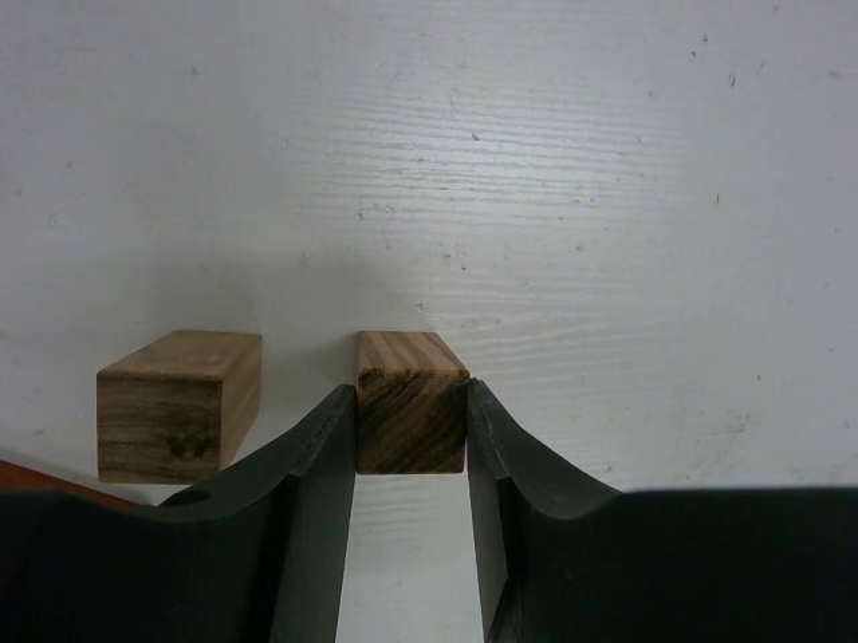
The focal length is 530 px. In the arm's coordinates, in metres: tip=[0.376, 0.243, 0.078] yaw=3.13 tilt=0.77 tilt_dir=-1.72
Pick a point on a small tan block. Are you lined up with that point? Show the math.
Small tan block: at (412, 381)
Where the gripper would land if lowered vertically: (413, 393)
Error right in the picture ≈ -0.001 m
Error up in the picture ≈ 0.005 m
Picture right, in the arm's axes = (cos(yaw), sin(yaw)) = (cos(3.13), sin(3.13)) = (-1.000, 0.012)
Picture up, in the arm's axes = (-sin(yaw), cos(yaw)) = (-0.012, -1.000)
Move = error right × picture right + error up × picture up = -0.001 × (-1.000, 0.012) + 0.005 × (-0.012, -1.000) = (0.001, -0.005) m
Goal = tip + move = (0.376, 0.243) + (0.001, -0.005) = (0.377, 0.238) m
Length of the move = √(0.001² + (-0.005)²) = 0.005 m
Lined up (within 0.02 m)? 0.005 < 0.02, so yes
